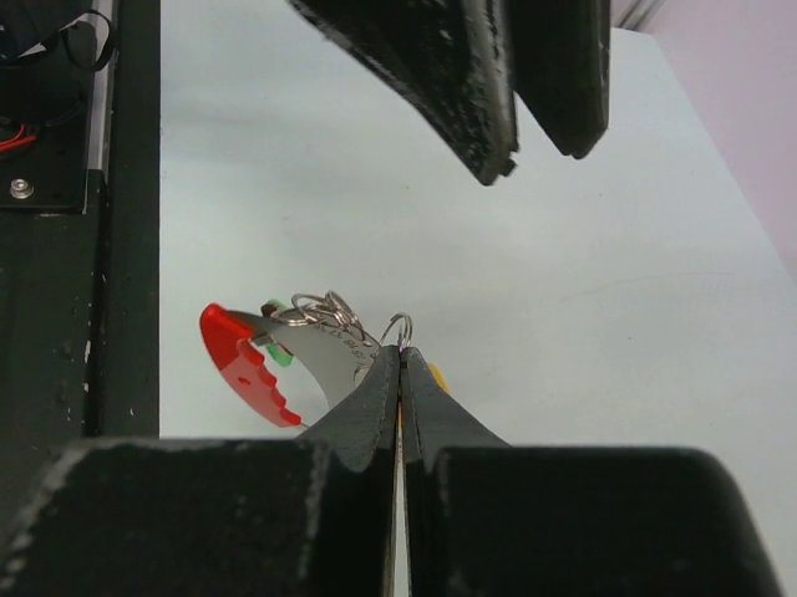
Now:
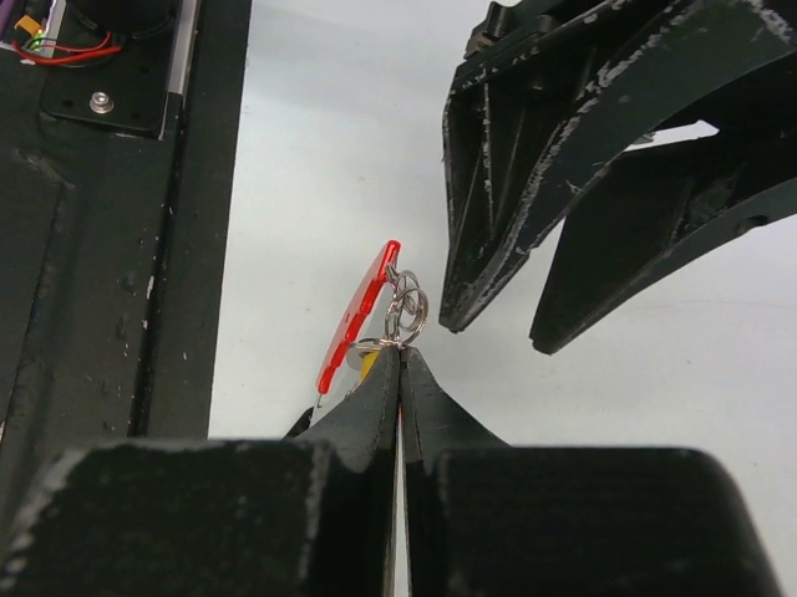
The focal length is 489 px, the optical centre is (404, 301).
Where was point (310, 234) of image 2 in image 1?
[242, 278]
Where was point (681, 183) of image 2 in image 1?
moved
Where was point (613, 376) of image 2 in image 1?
[559, 363]
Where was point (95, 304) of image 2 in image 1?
[34, 376]
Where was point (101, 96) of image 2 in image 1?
[20, 182]
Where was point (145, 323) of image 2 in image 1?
[85, 386]
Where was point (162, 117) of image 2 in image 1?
[84, 193]
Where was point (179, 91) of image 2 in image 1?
[99, 167]
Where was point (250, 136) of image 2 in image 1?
[173, 197]
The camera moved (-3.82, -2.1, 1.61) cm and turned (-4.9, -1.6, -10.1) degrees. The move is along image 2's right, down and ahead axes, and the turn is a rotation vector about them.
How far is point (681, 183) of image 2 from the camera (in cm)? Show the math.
In image 1: it moved, so can't triangulate
Estimated depth ≈ 14.3 cm
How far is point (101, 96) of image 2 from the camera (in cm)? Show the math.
In image 1: (20, 182)
Lens distortion: small
Without the rotation = (20, 182) rotated by (4.9, 1.6, 10.1) degrees = (61, 74)
Disparity in x = 61 − 101 = -40 px
Pixels from centre = 61 − 404 = -343 px
Depth = (focal length × move right − pixels from centre × move ahead) / disparity = (489 × (-3.82) − (-343) × 1.61) / (-40) = (-1867.98 − (-552.23)) / (-40) = -1315.75 / (-40) = 32.9 cm
